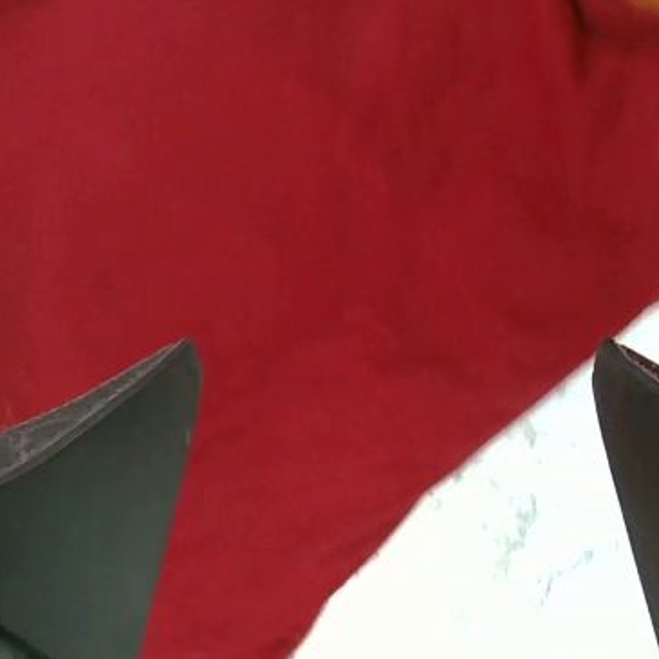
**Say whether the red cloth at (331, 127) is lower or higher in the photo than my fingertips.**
Higher.

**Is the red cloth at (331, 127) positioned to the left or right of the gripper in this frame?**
Left.

